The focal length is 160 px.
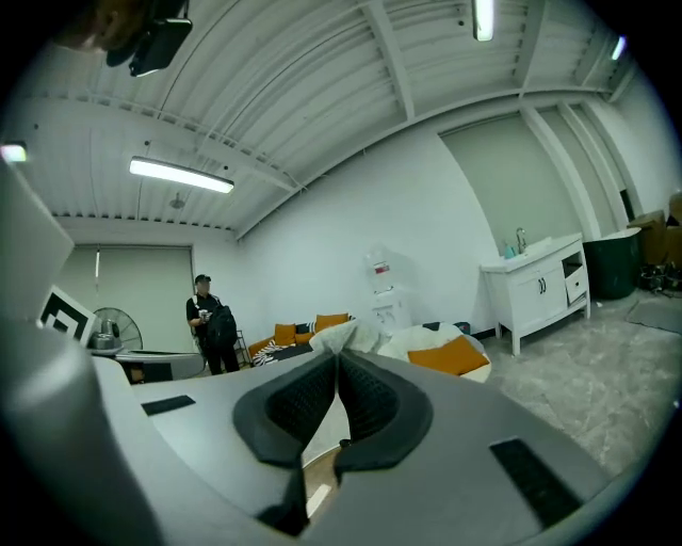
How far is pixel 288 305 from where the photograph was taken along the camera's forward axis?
2.567 meters

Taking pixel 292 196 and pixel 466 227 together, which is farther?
pixel 292 196

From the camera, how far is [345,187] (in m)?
2.069

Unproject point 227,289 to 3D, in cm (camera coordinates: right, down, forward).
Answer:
(-212.2, 40.0, 272.2)

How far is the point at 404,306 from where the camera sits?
60.57 inches

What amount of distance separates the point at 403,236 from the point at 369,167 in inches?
40.58

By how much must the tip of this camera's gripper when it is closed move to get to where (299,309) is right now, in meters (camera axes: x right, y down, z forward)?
(-0.593, 0.593, 2.341)

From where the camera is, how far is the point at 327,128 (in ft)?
5.163

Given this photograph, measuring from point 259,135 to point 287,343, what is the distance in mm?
2785

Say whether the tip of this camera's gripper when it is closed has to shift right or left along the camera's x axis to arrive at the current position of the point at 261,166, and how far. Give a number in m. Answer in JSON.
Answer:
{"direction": "left", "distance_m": 0.972}

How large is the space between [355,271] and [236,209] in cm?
236.4

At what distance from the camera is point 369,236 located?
6.308ft

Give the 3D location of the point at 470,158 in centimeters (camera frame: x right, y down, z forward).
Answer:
(157.7, -131.7, 136.5)

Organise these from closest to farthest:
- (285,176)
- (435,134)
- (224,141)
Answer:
(224,141) < (435,134) < (285,176)

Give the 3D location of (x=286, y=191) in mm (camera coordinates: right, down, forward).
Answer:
(-831, -1236, 2363)

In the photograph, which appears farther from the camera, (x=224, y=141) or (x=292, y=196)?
(x=292, y=196)

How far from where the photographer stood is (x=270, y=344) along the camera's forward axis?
237.5cm

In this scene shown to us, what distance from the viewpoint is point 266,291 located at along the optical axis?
283.2 cm

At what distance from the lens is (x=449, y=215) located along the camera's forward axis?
148.6 centimetres

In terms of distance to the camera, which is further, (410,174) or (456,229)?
(410,174)

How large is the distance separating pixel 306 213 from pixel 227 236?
1.937m

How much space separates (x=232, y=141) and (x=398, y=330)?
265.0cm

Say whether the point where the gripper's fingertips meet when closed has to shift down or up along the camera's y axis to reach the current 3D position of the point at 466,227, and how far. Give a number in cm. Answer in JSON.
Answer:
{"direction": "up", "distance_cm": 48.5}

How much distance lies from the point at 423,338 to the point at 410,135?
2362 millimetres

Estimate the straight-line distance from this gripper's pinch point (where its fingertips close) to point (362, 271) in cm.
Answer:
188.3

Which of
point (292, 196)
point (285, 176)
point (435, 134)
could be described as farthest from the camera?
point (292, 196)

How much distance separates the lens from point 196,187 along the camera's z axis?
1.651 meters
